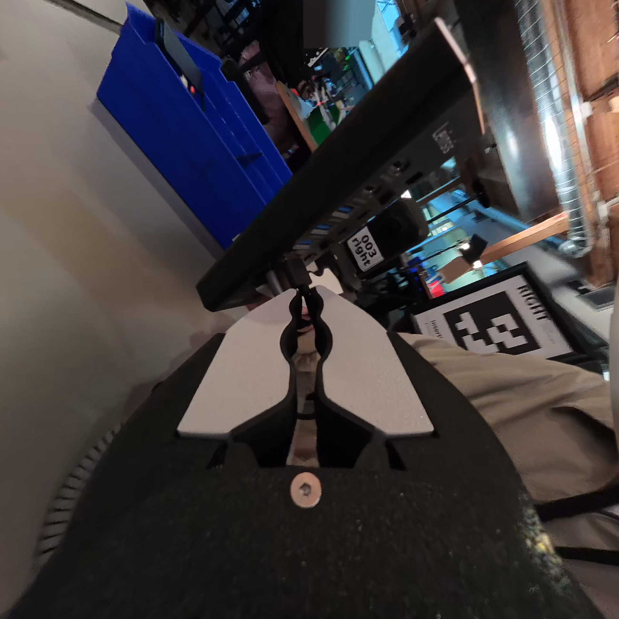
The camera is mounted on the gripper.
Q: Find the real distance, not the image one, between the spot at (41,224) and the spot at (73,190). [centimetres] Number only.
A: 5.3
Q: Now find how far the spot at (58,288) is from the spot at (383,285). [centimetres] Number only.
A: 359.8
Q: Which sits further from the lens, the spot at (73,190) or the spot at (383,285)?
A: spot at (383,285)
